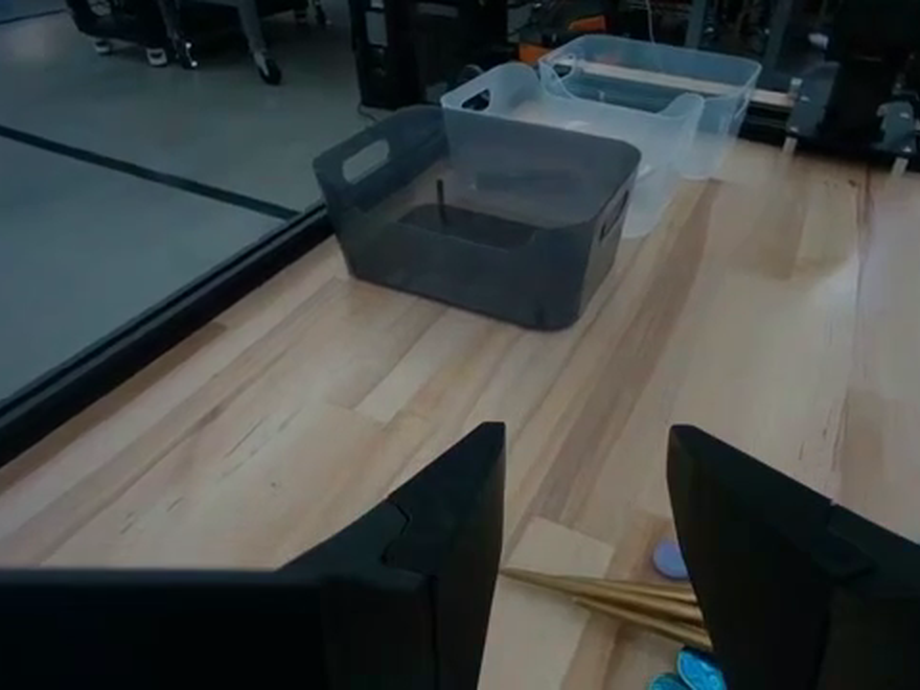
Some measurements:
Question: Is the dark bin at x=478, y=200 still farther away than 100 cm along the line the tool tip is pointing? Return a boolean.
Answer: false

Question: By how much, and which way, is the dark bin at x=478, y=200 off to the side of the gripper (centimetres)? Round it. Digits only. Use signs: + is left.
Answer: 6

